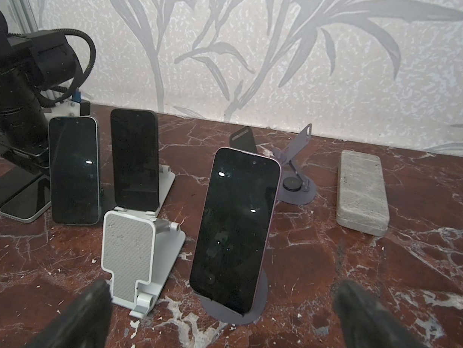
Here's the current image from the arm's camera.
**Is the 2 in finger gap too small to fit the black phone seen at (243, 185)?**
Yes.

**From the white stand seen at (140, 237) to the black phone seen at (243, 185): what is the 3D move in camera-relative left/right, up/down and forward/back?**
4.3 in right; 2.2 in up; 0.8 in back.

